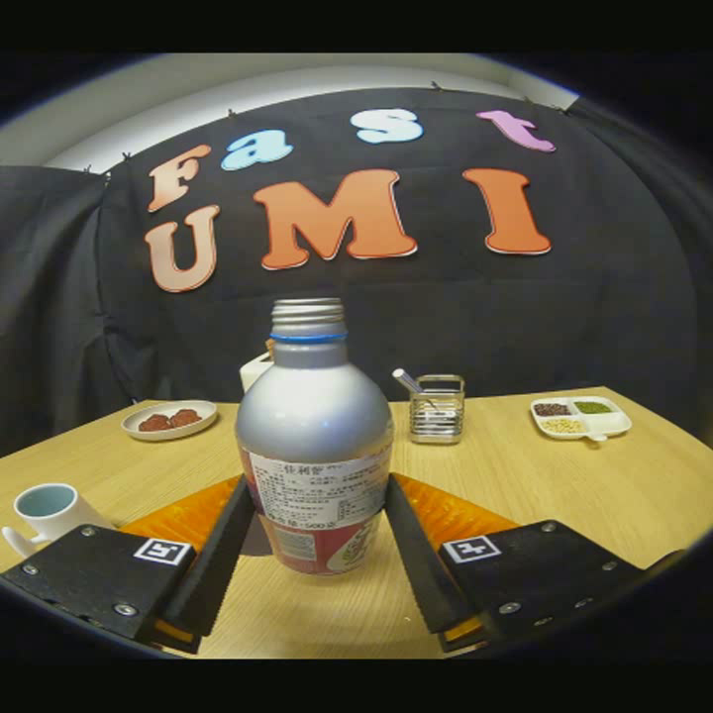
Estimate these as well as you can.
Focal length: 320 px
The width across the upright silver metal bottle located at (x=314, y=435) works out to 5.8cm.
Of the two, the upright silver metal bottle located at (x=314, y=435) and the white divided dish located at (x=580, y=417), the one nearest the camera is the upright silver metal bottle.
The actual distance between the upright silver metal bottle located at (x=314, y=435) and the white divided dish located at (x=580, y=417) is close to 50.6cm.
